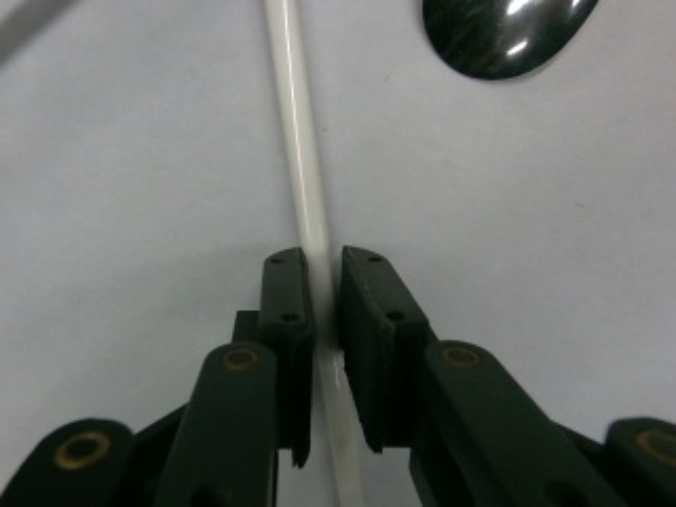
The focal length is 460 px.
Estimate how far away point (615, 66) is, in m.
0.106
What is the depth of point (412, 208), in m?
0.108
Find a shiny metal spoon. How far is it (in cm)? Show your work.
Location: (495, 36)
Edges: (429, 40), (569, 40)
Apparent span = 569 − 429 = 140 px
True span ≈ 3.2 cm
Depth = focal length × true span ÷ apparent span = 460 × 3.2 ÷ 140 = 10.5 cm
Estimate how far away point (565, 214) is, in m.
0.108
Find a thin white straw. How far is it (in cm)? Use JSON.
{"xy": [284, 26], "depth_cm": 10.5}
